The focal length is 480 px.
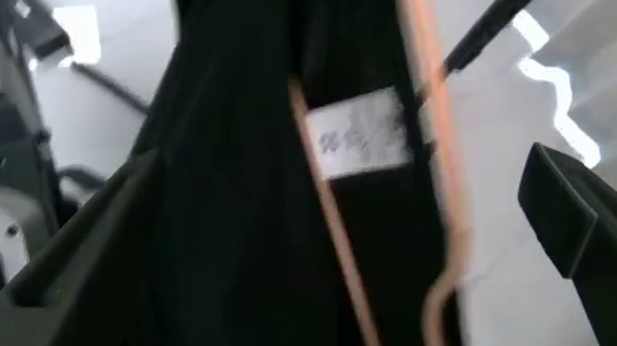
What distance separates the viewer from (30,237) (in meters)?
0.33

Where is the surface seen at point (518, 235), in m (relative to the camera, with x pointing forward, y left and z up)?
(1.286, -0.565, -0.169)

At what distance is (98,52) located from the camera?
1176 mm

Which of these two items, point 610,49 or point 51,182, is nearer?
point 51,182

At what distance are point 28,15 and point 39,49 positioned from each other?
0.293 feet

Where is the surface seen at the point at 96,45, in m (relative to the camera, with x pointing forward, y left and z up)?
(1.182, 0.524, 0.317)

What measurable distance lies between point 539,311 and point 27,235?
1.24m

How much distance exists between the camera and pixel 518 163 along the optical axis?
1.34 m

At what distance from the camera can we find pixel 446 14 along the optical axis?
1.48 m

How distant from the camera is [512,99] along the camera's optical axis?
1409mm

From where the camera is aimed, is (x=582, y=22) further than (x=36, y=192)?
Yes

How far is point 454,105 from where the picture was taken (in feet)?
4.49

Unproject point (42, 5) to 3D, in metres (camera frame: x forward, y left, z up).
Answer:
(1.144, 0.641, 0.404)

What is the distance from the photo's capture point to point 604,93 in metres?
1.19

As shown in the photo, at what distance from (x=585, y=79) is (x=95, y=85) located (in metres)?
1.23

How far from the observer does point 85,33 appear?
118.5 cm

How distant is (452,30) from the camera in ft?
4.79

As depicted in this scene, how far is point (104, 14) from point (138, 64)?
0.548ft

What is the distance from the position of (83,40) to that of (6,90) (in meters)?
0.93

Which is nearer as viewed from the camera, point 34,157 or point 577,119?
point 34,157

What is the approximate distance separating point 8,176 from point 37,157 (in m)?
0.02
